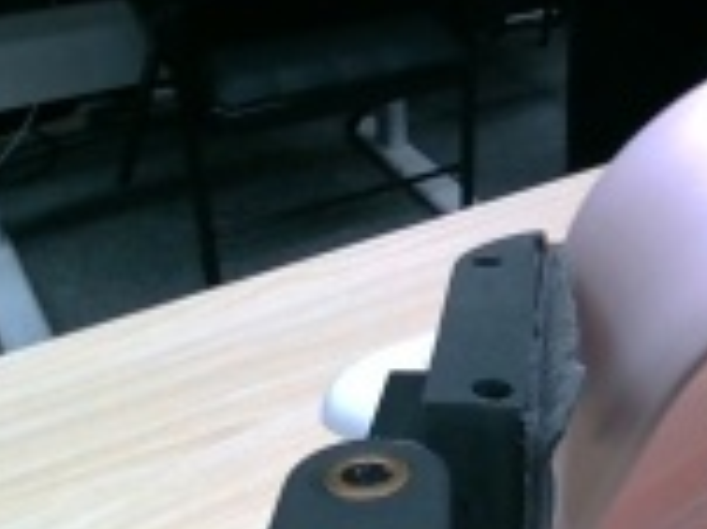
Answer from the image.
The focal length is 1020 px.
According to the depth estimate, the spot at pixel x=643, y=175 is 0.094 m from the camera.
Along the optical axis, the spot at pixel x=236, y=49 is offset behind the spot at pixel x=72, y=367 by 0.872 m.
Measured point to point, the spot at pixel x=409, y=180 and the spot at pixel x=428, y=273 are 1.330 m apart.
